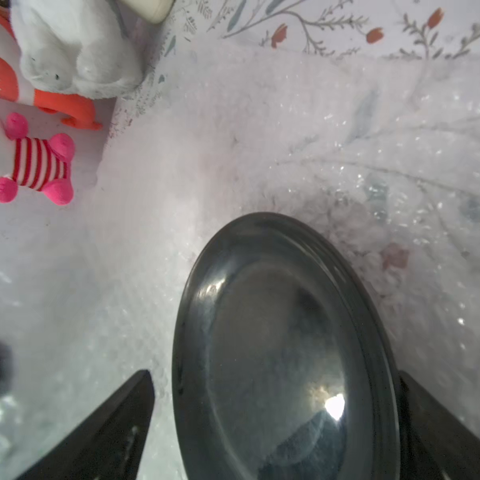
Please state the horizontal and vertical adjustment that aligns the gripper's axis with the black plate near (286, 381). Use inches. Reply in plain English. Go 0.2 inches right and 0.9 inches down.
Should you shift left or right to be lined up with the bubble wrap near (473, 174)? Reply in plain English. I'm going with right.
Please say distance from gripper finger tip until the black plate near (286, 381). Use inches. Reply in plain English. Distance is 1.2 inches.
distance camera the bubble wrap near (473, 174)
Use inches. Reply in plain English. Around 3.9 inches.
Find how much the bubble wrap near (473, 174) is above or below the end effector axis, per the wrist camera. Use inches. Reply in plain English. Jog 2.5 inches up.
